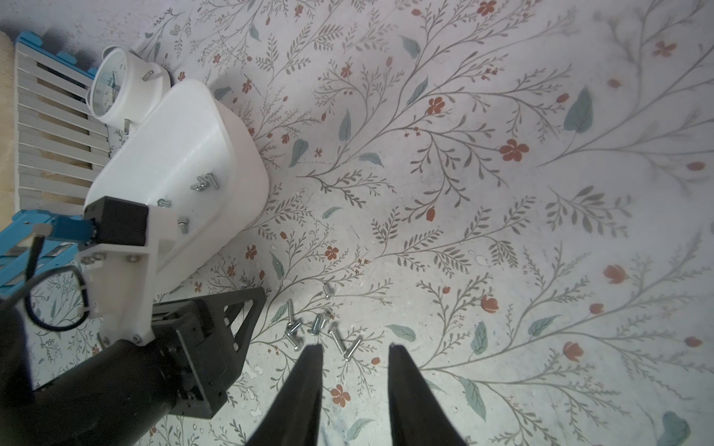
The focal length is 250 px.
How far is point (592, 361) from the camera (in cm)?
17.0
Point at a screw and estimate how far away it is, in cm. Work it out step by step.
Pixel: (358, 341)
Opposite edges: (345, 360), (361, 336)
Apparent size = sqrt((361 - 345)^2 + (360 - 336)^2) = 29 px
True size ≈ 2.5 cm
Depth = focal length * true size / apparent size = 250 * 2.5 / 29 = 21.6 cm
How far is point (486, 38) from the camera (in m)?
0.221
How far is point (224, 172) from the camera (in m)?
0.322
